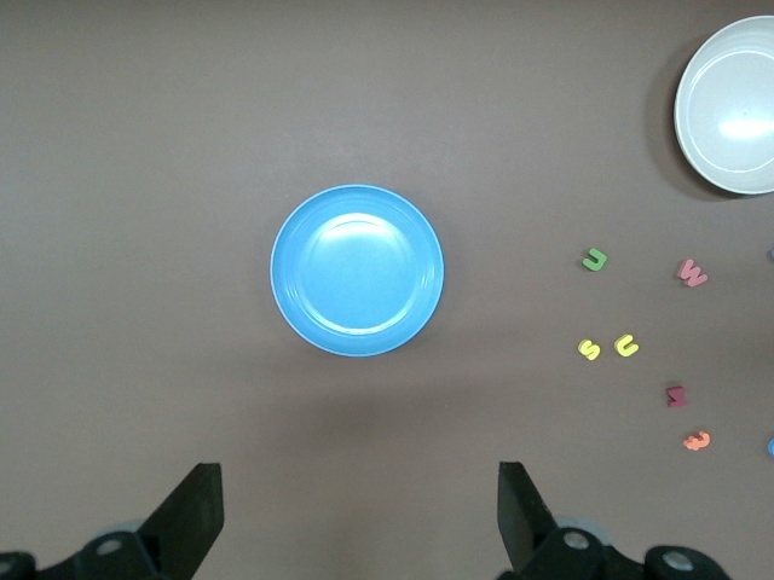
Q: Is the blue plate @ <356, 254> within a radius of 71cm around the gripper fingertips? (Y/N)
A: Y
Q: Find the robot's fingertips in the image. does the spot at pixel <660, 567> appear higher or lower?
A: lower
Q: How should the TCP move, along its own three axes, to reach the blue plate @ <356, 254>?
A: 3.1cm to the left, 7.6cm up, 39.5cm forward
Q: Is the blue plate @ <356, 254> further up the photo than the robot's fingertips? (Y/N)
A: Y
